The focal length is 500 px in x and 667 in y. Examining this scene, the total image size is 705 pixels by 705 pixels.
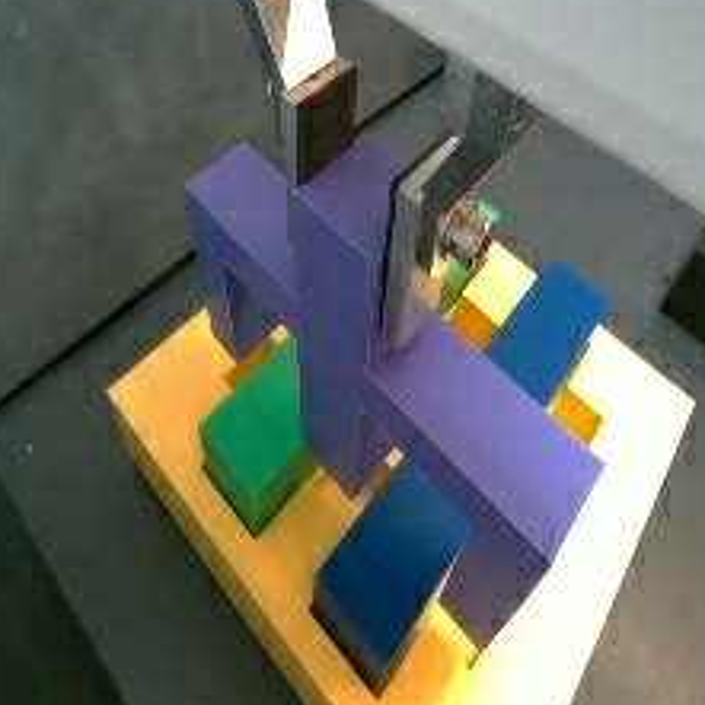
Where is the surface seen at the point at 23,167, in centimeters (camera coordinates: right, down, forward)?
(-20.3, -8.6, 29.8)

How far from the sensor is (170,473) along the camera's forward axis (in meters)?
0.23

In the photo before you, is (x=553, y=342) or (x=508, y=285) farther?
(x=508, y=285)

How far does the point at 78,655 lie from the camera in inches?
8.84

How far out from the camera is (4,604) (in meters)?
0.20

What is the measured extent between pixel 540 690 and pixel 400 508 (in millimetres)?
82

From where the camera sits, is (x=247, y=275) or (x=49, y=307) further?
(x=49, y=307)

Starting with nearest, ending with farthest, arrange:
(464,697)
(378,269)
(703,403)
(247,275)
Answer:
1. (378,269)
2. (247,275)
3. (464,697)
4. (703,403)

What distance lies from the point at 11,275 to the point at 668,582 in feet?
1.37

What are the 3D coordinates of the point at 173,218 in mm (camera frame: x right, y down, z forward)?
(-130, -73, 359)

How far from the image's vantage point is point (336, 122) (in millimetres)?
139

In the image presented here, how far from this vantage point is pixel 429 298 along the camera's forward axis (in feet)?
0.45

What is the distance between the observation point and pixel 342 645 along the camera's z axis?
0.21m

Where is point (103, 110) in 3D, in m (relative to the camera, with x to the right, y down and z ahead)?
(-0.166, -0.122, 0.327)

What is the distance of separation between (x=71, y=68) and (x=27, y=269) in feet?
0.34

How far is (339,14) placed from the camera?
0.44m

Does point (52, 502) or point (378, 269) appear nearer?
point (378, 269)

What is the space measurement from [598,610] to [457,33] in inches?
8.59

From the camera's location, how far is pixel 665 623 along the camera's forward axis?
0.28 m

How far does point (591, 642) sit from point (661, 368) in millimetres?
216

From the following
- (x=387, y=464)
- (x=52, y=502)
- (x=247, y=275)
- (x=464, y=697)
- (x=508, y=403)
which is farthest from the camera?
(x=52, y=502)

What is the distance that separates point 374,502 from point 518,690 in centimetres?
8.4

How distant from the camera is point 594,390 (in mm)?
288
